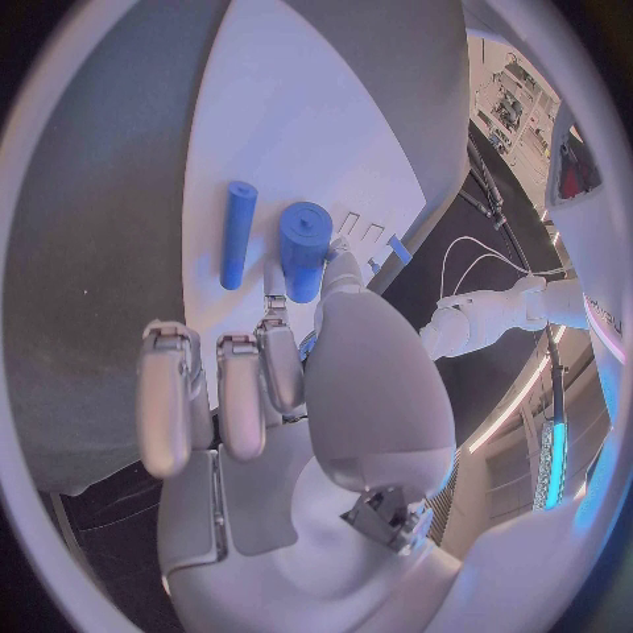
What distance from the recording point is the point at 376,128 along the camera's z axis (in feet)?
0.32

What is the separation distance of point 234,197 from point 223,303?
0.249 feet

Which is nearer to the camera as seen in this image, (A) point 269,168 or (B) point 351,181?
(A) point 269,168

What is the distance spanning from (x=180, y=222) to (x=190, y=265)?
21mm

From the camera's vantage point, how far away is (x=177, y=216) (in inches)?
2.57

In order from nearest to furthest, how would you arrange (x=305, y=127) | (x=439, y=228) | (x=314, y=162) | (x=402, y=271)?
(x=305, y=127) → (x=314, y=162) → (x=439, y=228) → (x=402, y=271)

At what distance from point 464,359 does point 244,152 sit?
3.796 ft

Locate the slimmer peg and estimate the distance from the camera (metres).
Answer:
(238,234), 0.077 metres

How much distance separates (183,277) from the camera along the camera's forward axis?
85 millimetres

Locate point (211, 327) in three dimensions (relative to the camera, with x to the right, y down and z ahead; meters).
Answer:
(-0.082, 0.008, 0.134)

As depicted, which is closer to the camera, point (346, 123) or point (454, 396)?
point (346, 123)

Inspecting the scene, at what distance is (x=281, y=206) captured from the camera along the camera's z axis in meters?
0.10

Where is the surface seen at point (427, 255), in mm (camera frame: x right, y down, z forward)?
(490, -202, 631)

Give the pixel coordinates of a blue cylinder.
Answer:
[305,249]

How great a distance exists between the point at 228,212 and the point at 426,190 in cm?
33.4

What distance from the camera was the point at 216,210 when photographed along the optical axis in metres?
0.07

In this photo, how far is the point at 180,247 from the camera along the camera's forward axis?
0.08 meters

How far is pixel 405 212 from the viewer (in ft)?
0.81

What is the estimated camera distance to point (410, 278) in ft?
2.29
